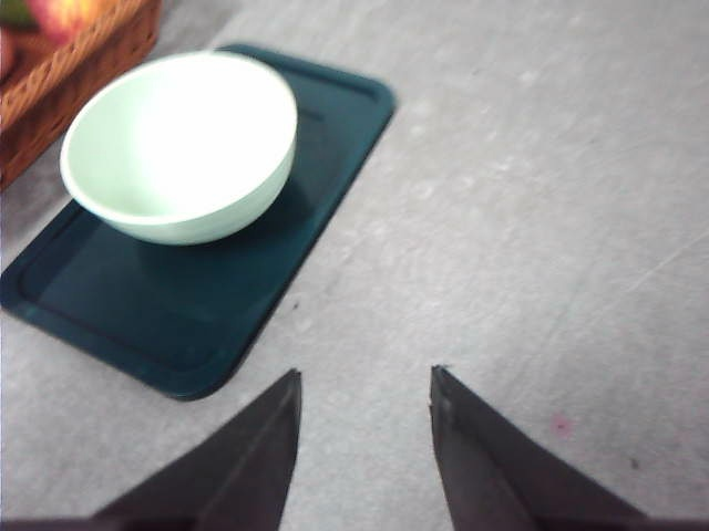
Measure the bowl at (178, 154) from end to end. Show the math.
Real size ~ 13.1 cm
Edges: (62, 148), (294, 148)
Apparent size = 294 - 62 = 232 px
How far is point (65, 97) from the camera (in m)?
0.359
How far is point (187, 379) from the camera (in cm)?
26.8
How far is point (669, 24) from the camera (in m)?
0.421
